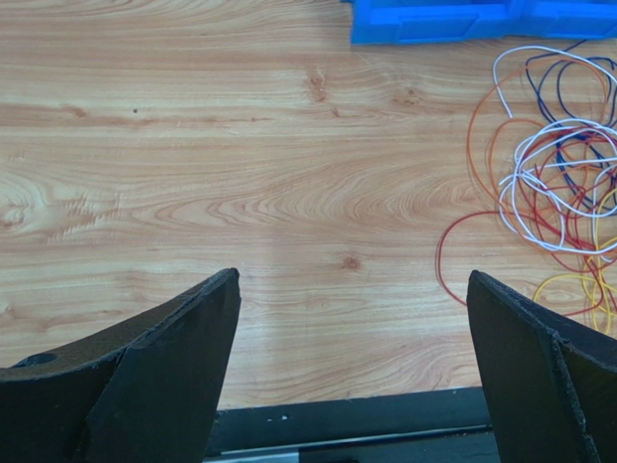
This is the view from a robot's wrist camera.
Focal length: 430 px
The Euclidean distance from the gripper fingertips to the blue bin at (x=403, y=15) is 0.30 m.
